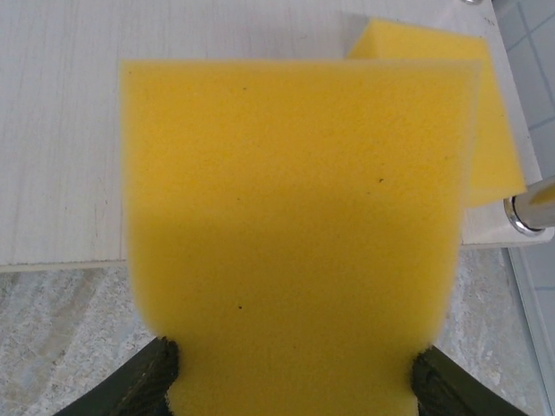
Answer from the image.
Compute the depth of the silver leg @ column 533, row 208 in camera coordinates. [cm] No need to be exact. 18
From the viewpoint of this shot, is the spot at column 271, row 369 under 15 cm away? yep
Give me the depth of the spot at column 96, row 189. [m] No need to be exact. 0.14
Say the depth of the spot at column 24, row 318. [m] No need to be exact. 0.17
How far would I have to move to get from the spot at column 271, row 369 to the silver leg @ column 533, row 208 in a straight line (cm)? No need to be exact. 18
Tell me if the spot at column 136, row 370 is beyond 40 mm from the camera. yep
